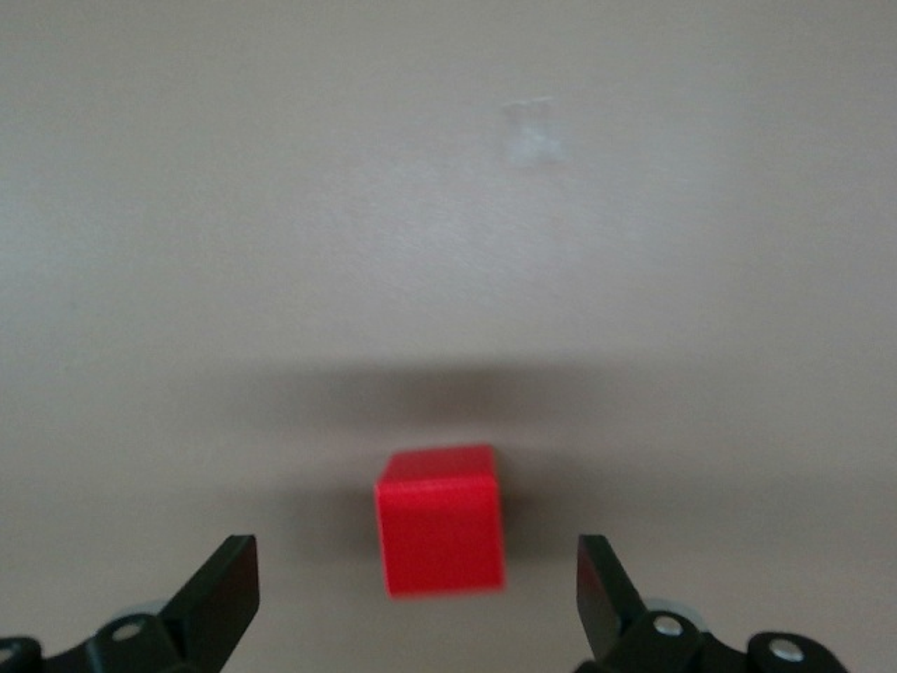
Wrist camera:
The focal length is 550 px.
> What's the minimum gripper opening that fits around the red block?
(A) 4.7 cm
(B) 8.2 cm
(C) 14.2 cm
(D) 24.7 cm
A
